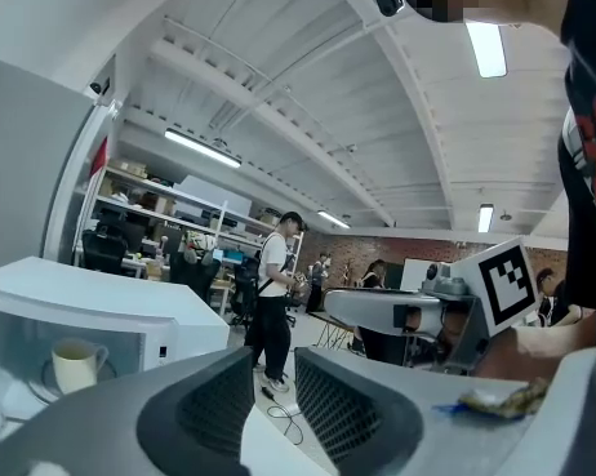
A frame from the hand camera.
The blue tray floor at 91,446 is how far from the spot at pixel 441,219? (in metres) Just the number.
not found

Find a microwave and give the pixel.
127,298

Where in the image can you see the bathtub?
not visible

